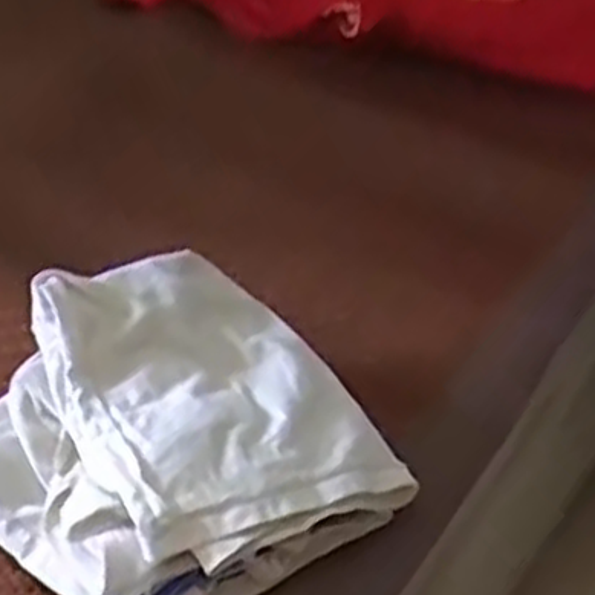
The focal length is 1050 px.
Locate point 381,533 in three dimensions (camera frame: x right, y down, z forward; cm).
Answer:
(4.5, 12.7, 56.4)

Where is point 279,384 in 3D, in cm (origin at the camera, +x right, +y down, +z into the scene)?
(-1.0, 4.6, 55.7)

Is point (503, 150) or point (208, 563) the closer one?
point (208, 563)

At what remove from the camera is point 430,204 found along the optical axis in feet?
3.135

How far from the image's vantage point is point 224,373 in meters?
0.565

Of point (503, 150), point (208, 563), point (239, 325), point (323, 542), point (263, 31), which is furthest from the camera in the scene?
point (263, 31)

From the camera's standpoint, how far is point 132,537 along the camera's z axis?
0.478 meters

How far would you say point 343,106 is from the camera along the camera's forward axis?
3.588 ft

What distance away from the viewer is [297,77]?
1134 mm

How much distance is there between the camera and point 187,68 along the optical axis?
1215 mm

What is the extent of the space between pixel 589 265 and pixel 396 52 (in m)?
0.308

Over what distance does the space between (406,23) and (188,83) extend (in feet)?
0.865

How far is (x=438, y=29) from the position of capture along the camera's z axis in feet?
3.638

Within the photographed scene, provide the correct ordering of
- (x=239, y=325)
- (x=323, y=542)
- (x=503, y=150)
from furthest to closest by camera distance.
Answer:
(x=503, y=150) → (x=239, y=325) → (x=323, y=542)

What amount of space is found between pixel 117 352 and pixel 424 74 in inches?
23.74

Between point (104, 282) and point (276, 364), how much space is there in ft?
0.333

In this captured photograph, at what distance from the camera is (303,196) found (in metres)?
1.089

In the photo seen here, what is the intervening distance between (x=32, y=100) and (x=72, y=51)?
0.290ft

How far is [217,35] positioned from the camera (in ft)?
3.917

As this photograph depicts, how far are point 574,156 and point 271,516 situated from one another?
1.777ft

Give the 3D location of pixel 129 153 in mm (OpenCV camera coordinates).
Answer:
(-203, -174, 1276)

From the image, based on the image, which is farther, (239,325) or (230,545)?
(239,325)
